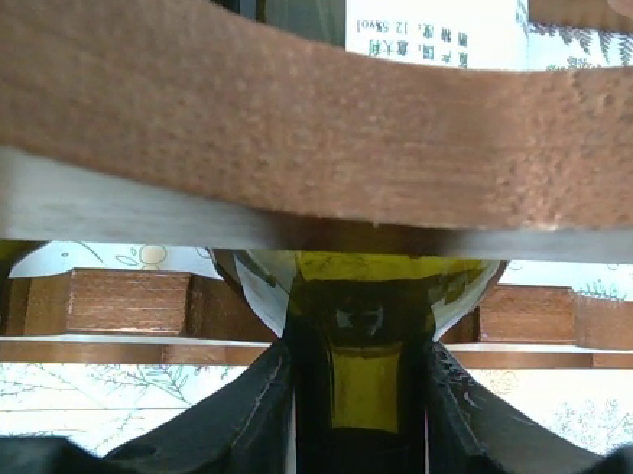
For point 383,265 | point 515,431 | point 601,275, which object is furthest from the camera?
point 601,275

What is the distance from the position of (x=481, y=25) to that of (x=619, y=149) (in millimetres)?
61

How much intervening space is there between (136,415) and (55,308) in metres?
0.148

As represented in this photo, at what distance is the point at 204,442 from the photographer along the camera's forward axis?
77 millimetres

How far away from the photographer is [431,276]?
104mm

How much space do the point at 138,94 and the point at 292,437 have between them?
0.094 metres

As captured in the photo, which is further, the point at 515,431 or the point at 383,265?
the point at 383,265

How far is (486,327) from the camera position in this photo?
13.5 cm

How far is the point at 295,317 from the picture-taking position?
11.3 centimetres

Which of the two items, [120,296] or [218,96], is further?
[120,296]

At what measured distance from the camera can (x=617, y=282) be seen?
0.303 m

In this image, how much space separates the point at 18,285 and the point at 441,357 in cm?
10.8

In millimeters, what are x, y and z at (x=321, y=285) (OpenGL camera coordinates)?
(1, -9, -107)

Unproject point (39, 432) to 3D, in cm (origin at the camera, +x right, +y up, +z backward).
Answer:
(-12.7, -9.0, -26.3)

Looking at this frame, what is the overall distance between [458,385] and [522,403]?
0.667 ft

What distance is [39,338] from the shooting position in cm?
15.4

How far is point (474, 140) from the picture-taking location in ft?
0.162

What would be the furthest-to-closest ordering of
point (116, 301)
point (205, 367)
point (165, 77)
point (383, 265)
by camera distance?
point (205, 367)
point (116, 301)
point (383, 265)
point (165, 77)

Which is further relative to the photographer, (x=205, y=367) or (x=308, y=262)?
(x=205, y=367)

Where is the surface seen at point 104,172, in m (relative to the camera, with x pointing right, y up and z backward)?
(-0.014, 0.004, -0.039)

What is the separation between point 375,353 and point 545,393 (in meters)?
0.213

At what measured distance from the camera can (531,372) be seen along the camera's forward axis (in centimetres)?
28.4

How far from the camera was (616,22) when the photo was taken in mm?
335
